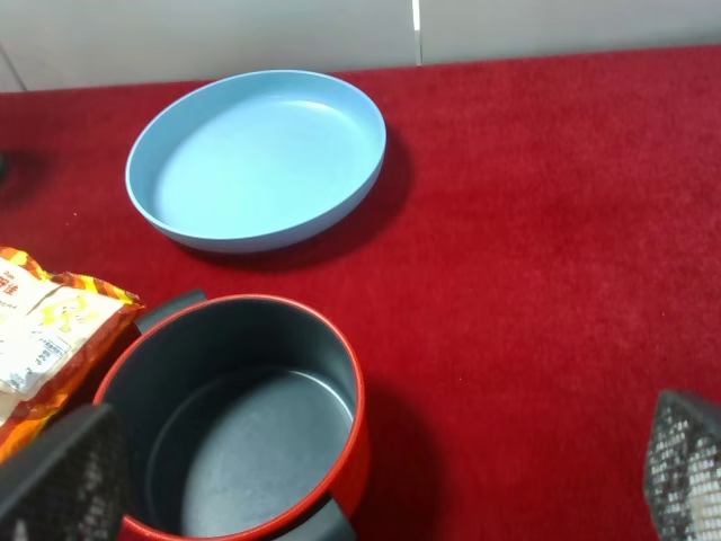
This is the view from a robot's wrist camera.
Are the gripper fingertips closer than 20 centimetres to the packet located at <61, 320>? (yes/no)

no

